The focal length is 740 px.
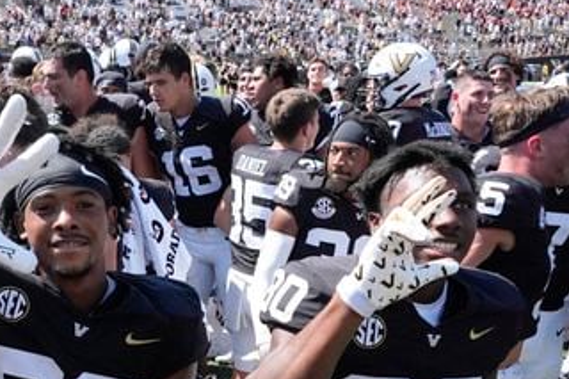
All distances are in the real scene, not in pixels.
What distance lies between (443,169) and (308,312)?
619 millimetres

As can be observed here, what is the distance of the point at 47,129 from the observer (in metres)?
3.00

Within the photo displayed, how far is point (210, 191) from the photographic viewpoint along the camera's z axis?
5.68 meters

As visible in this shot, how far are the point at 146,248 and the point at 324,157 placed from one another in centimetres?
189

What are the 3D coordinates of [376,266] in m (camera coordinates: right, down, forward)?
(0.21, 0.19, 1.90)

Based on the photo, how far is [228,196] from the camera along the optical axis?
18.0ft

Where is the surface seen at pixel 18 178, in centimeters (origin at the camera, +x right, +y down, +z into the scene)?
(-66, -3, 175)

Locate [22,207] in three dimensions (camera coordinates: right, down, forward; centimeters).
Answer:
(-75, 5, 202)

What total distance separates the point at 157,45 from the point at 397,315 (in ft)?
13.7

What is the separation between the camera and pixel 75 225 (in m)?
1.95

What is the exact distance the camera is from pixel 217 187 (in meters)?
5.69

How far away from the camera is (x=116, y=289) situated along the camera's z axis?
2101 millimetres

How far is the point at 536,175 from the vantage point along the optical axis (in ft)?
13.8

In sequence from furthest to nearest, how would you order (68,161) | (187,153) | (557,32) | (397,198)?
(557,32)
(187,153)
(397,198)
(68,161)

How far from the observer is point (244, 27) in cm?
3973

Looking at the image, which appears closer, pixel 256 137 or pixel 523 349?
pixel 523 349

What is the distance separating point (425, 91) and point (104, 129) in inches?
144

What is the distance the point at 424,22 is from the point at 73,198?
45692mm

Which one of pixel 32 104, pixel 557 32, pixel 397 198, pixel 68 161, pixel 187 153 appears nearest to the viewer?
pixel 68 161

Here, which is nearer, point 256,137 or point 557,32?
point 256,137

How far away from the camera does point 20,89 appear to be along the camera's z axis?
11.4 ft

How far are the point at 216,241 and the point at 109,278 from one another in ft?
11.7

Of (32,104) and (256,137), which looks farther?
(256,137)
